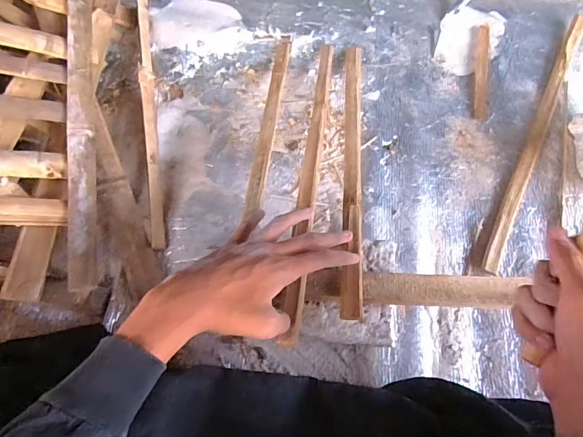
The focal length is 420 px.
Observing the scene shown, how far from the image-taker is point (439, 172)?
0.61 metres

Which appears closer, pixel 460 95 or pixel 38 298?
pixel 38 298

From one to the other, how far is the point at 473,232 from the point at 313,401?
313mm

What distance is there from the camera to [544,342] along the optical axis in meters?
0.33

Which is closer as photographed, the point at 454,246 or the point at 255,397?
the point at 255,397

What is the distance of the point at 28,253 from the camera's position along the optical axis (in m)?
0.52

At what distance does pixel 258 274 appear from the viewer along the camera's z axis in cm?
39.6

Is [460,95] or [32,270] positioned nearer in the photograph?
[32,270]

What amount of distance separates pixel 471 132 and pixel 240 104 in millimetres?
363

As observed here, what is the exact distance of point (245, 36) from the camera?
710 mm

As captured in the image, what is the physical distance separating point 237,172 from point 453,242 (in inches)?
12.68

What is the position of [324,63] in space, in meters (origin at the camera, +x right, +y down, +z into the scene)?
(0.055, -0.249, 0.668)

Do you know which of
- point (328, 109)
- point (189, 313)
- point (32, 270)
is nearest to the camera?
point (189, 313)

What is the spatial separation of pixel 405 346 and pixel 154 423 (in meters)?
0.29

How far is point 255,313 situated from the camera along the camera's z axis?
380 mm

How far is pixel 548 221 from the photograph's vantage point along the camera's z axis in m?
0.56

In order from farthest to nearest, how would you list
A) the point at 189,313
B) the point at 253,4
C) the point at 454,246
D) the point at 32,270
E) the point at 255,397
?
1. the point at 253,4
2. the point at 454,246
3. the point at 32,270
4. the point at 255,397
5. the point at 189,313

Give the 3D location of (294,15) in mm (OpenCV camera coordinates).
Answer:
(7, -360, 735)

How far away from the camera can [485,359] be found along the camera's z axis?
19.99 inches

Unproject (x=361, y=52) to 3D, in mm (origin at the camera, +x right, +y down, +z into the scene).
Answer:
(118, -279, 692)

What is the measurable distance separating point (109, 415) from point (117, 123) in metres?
0.47

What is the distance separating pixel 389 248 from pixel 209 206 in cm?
25.6

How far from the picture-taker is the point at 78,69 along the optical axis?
1.879ft
